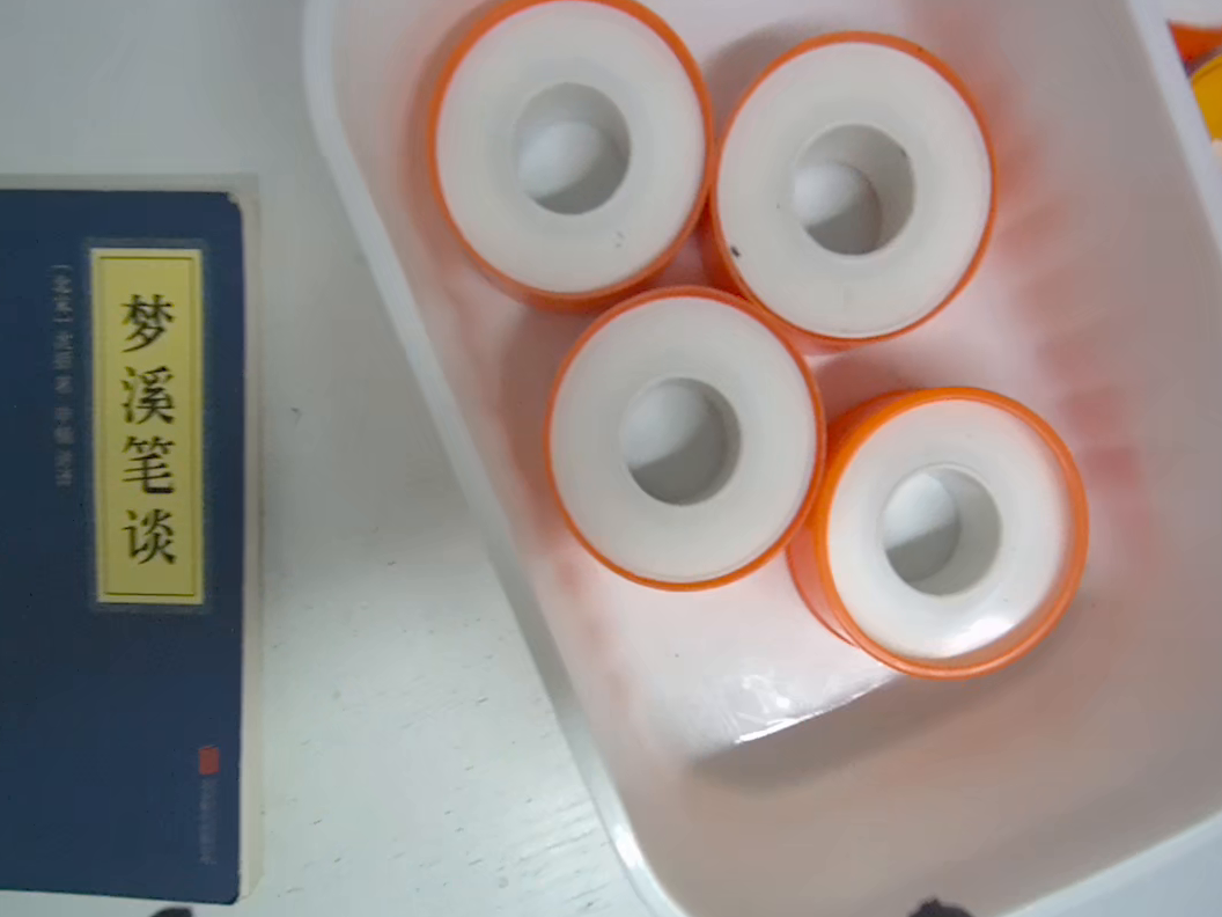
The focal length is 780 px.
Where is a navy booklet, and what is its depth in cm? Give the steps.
Pixel: (24, 442)
Opposite edges: (18, 182), (25, 889)
Size in pixels = √((25 - 18)² + (889 - 182)²) = 707 px
True size ≈ 18.5 cm
Depth = focal length · true size / size in pixels = 780 · 18.5 / 707 = 20.4 cm
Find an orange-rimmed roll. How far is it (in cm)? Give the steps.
Pixel: (572, 115)
Opposite edges: (427, 128), (707, 163)
Size in pixels = √((707 - 427)² + (163 - 128)²) = 282 px
True size ≈ 7.0 cm
Depth = focal length · true size / size in pixels = 780 · 7.0 / 282 = 19.4 cm
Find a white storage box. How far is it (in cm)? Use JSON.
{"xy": [811, 790], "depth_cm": 21.6}
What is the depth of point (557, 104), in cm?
20.3
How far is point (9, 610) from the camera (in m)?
0.217
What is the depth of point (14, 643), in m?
0.218
